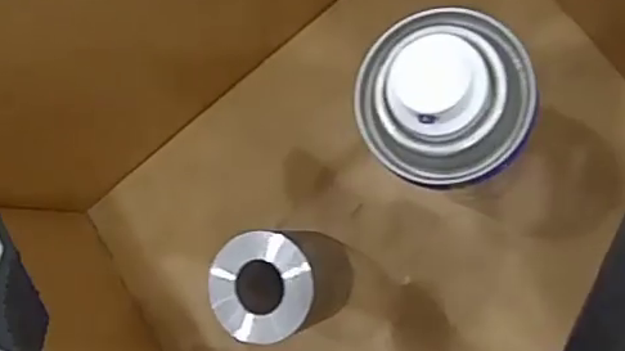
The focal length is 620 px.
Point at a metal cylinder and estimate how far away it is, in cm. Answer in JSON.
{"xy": [274, 283], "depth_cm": 22.3}
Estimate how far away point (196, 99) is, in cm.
26.2
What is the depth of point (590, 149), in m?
0.23
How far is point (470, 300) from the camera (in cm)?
23.8
